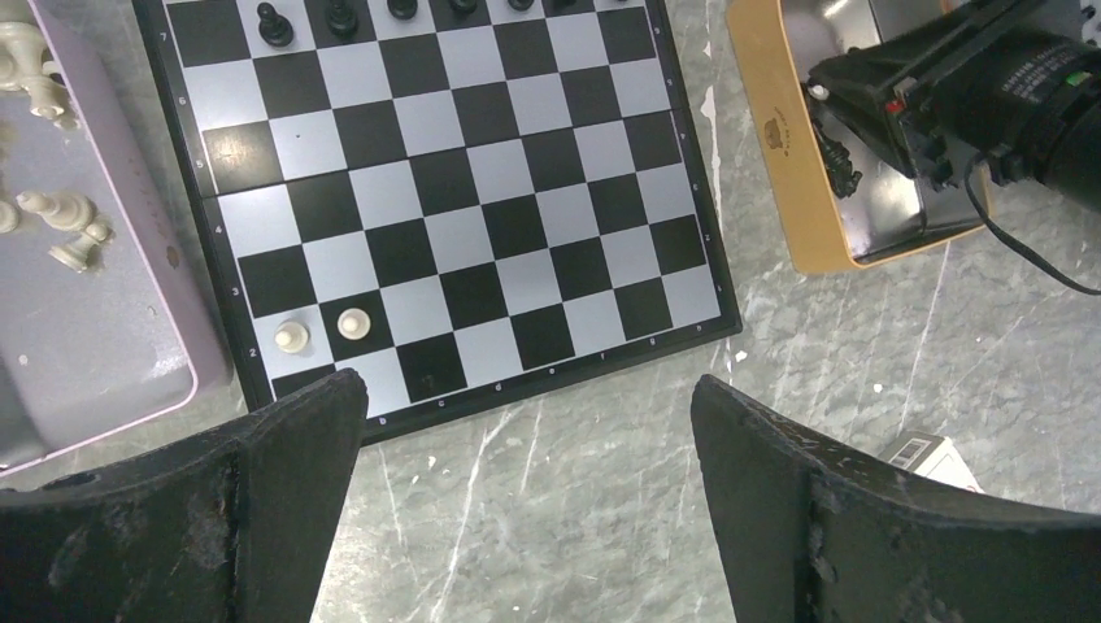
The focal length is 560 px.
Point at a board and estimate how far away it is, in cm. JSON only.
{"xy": [445, 178], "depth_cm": 30.5}
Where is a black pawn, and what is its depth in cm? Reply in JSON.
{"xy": [277, 31], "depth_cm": 28.2}
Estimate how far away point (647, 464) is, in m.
0.35
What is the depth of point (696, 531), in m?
0.36
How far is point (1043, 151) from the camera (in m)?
0.25
